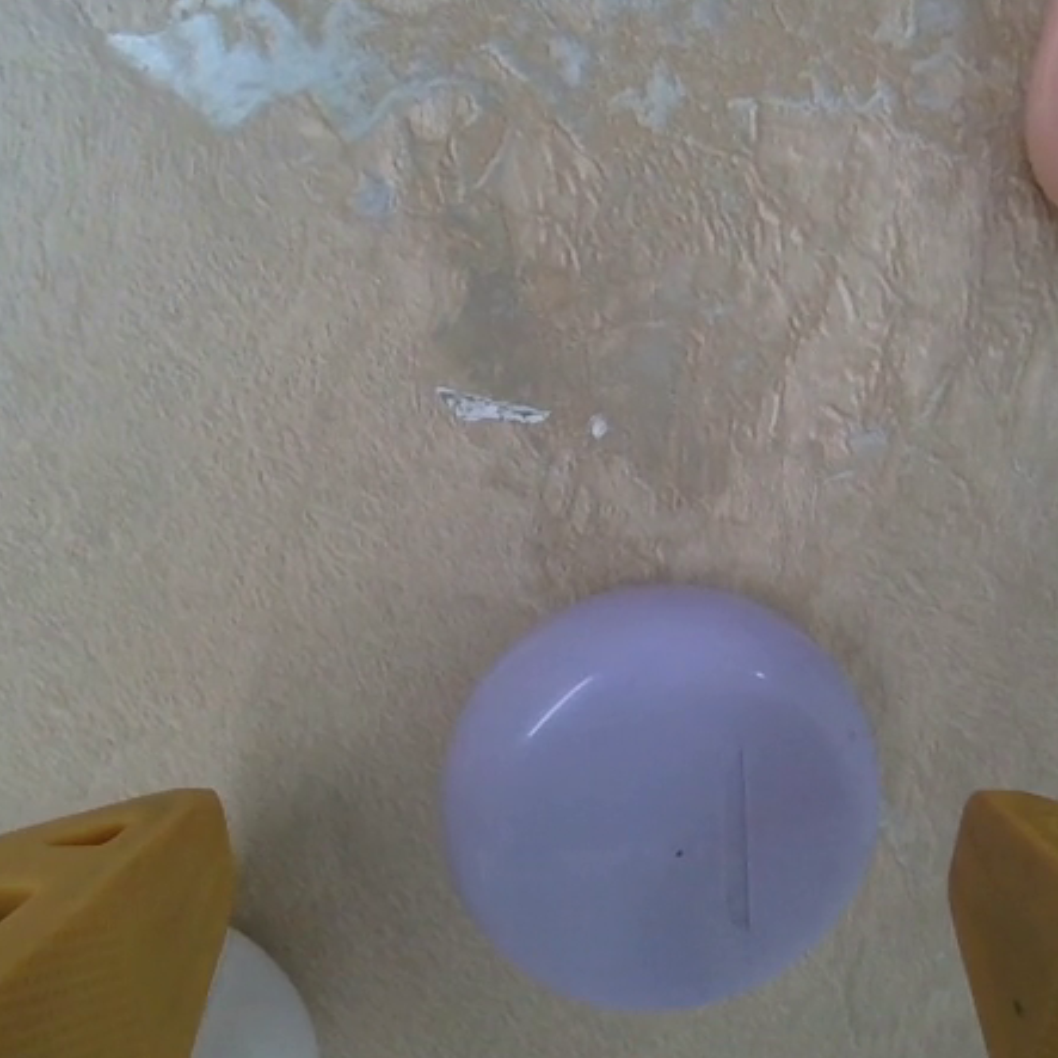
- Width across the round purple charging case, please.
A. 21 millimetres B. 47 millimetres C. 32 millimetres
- B.
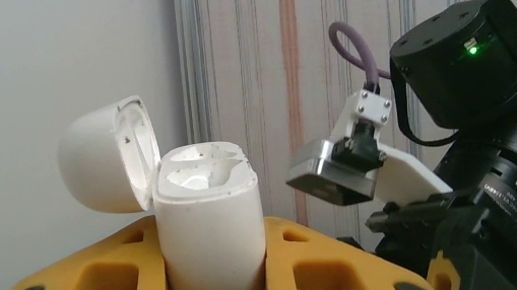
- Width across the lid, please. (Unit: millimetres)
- 22 millimetres
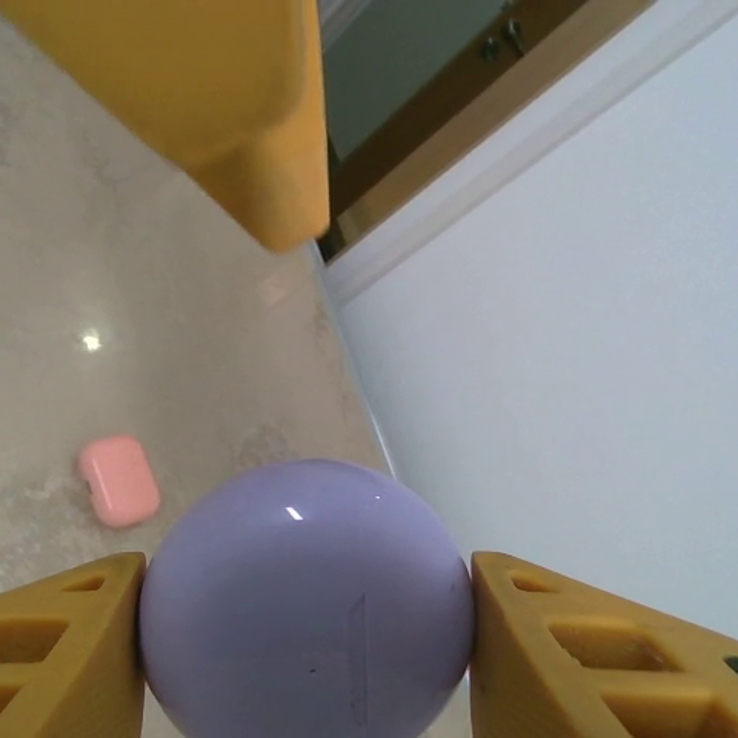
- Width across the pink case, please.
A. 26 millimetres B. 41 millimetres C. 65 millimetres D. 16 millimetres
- B.
